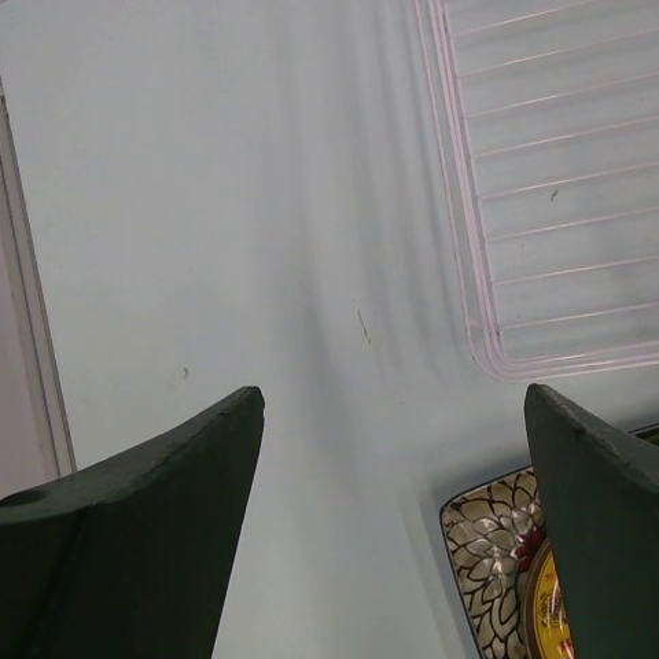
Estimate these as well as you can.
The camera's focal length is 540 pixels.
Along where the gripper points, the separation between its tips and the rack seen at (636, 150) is 9.1 in.
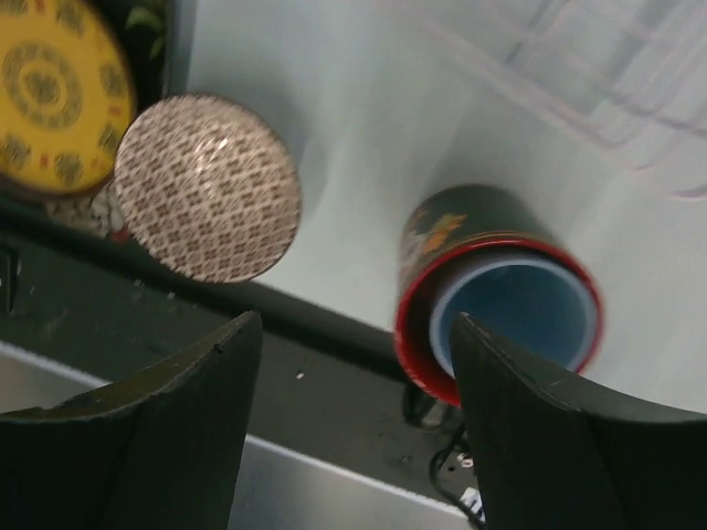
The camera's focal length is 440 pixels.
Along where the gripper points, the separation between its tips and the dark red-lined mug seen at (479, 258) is 1.8 in.
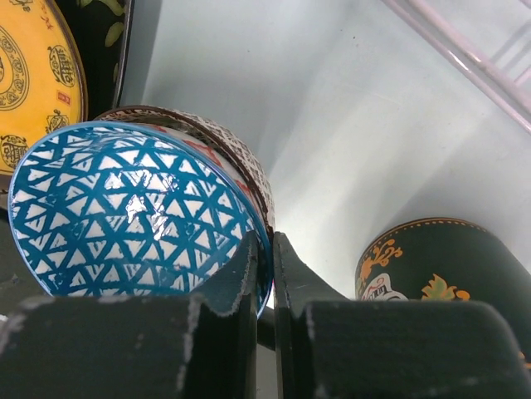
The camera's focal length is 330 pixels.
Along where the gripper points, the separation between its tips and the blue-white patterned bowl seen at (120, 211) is 0.8 in.
